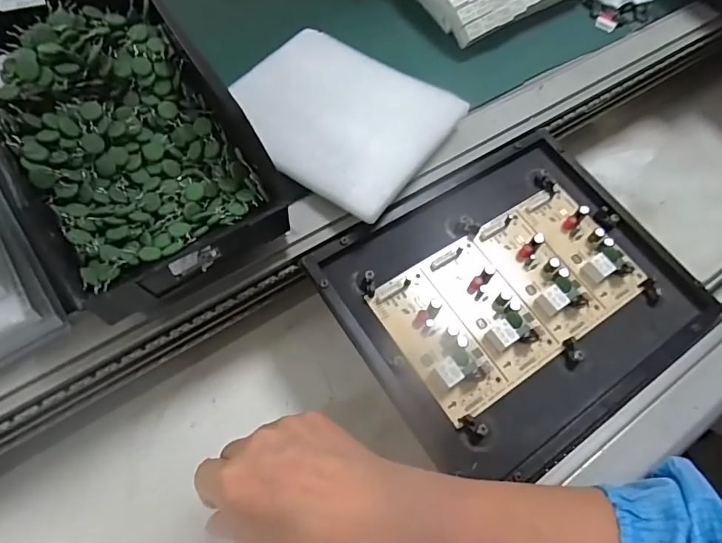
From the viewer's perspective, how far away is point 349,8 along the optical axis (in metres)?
0.555

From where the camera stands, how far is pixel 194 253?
322mm

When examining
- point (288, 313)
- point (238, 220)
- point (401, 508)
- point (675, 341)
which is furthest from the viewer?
point (288, 313)

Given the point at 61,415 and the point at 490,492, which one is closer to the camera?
the point at 490,492

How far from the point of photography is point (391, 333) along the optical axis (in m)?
0.376

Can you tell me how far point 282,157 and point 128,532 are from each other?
33.8 cm

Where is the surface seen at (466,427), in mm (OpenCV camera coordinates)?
(78, 115, 346)

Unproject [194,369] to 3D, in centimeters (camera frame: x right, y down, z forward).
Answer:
(-15.9, 9.4, 45.2)

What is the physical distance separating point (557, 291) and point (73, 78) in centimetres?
40.0

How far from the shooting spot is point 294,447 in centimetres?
26.5

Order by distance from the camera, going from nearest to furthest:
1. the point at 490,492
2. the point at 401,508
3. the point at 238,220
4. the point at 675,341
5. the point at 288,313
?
the point at 401,508 < the point at 490,492 < the point at 238,220 < the point at 675,341 < the point at 288,313

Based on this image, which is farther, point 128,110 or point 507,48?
point 507,48

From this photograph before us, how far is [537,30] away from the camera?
53.7 centimetres

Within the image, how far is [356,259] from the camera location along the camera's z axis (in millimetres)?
400

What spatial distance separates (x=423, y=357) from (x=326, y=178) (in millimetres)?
168

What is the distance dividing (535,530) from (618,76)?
0.473 metres

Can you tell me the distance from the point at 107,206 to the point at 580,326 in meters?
0.378

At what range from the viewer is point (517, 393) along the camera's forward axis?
364 mm

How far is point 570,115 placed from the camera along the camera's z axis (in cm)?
49.8

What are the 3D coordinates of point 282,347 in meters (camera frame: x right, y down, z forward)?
(-0.079, 0.076, 0.472)

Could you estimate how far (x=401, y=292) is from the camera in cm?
39.2

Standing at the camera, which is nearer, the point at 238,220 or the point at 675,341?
the point at 238,220

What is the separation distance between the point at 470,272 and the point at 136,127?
28.9 cm
